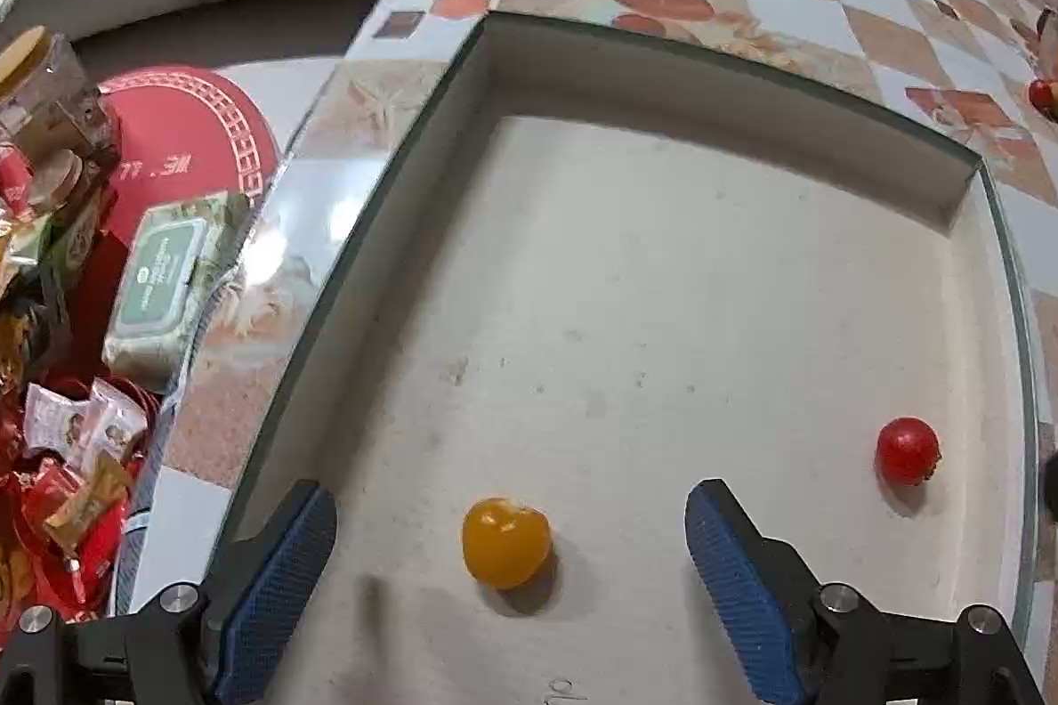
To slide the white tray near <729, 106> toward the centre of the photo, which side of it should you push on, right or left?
right
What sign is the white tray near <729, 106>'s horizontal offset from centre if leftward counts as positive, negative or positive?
negative
